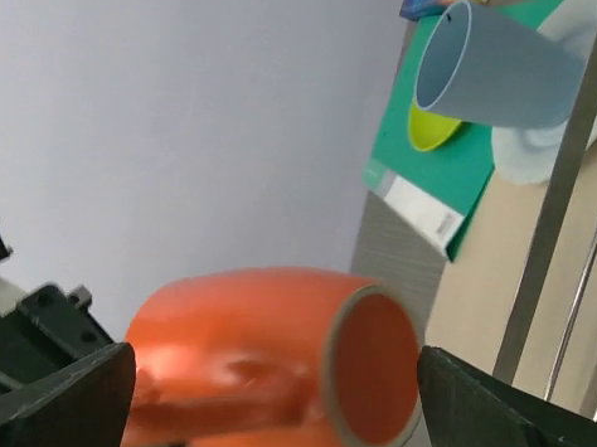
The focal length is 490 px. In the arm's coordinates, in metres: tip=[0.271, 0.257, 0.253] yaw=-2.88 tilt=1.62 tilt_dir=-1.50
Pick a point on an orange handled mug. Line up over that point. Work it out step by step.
Orange handled mug: pixel (278, 369)
Going straight down, the gripper lands at: (273, 356)
Error right in the image ~ 0.001 m
Error up in the image ~ -0.005 m
Image right, in the arm's axes = (cos(yaw), sin(yaw)) = (cos(-2.88), sin(-2.88)) = (-0.966, -0.259)
Image up, in the arm's axes = (-sin(yaw), cos(yaw)) = (0.259, -0.966)
Move = error right * image right + error up * image up = 0.001 * (-0.966, -0.259) + (-0.005) * (0.259, -0.966) = (-0.002, 0.005) m
Goal = tip + move = (0.271, 0.257) + (-0.002, 0.005) = (0.269, 0.262) m
Distance to move = sqrt((-0.002)**2 + 0.005**2) = 0.005 m
Lined up already (within 0.02 m)? 0.005 < 0.02, so yes
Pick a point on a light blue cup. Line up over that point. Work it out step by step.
Light blue cup: pixel (489, 71)
Going straight down, the gripper lands at: (273, 356)
Error right in the image ~ 0.056 m
Error up in the image ~ 0.249 m
Image right, in the arm's axes = (cos(yaw), sin(yaw)) = (cos(-2.88), sin(-2.88)) = (-0.966, -0.259)
Image up, in the arm's axes = (-sin(yaw), cos(yaw)) = (0.259, -0.966)
Move = error right * image right + error up * image up = 0.056 * (-0.966, -0.259) + 0.249 * (0.259, -0.966) = (0.010, -0.255) m
Goal = tip + move = (0.271, 0.257) + (0.010, -0.255) = (0.281, 0.002) m
Distance to move = sqrt(0.010**2 + (-0.255)**2) = 0.255 m
Lined up already (within 0.02 m)? 0.255 >= 0.02, so no
